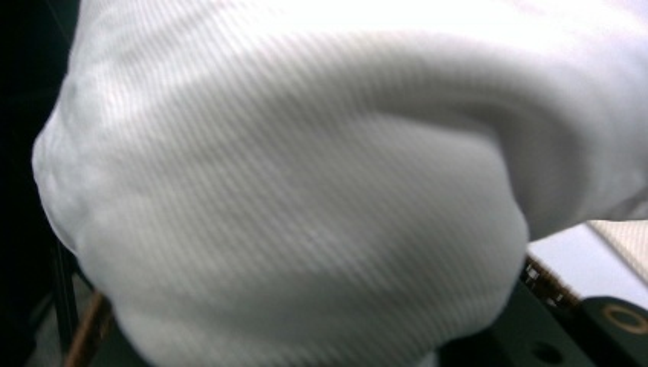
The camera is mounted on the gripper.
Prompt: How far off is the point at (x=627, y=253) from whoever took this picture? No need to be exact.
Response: 30 cm

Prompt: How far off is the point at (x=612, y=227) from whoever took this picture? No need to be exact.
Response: 32 cm

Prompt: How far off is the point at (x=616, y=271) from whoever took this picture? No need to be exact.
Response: 29 cm

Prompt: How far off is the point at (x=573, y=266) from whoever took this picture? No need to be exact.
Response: 31 cm

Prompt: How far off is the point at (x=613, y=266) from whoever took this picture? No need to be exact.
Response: 30 cm

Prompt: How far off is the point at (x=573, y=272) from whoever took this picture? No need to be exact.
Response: 30 cm

